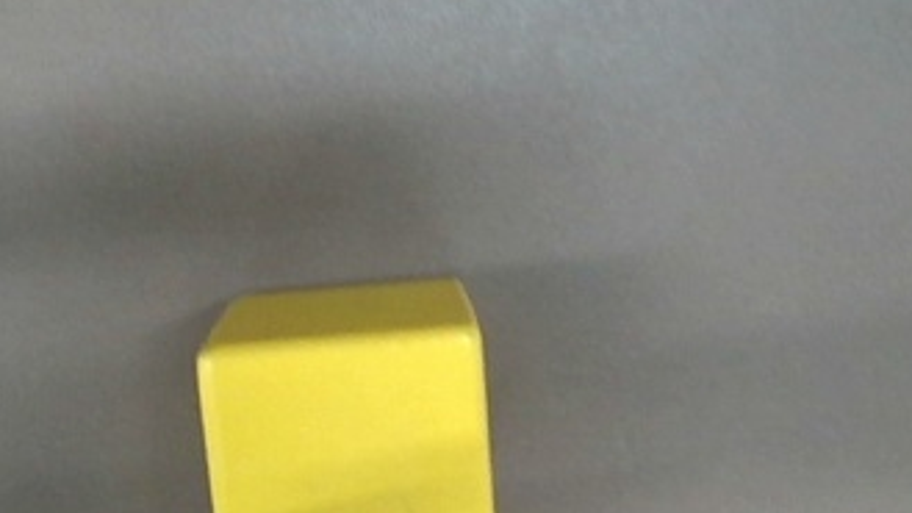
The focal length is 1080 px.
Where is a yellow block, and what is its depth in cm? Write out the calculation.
Position in the image: (342, 395)
Edges: (210, 456), (486, 435)
Span in pixels = sqrt((486 - 210)^2 + (456 - 435)^2) = 277 px
Actual span: about 4.8 cm
Distance = focal length * actual span / span in pixels = 1080 * 4.8 / 277 = 18.7 cm
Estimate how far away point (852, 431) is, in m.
0.234
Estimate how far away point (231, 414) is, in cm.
18.6
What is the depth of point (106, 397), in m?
0.231
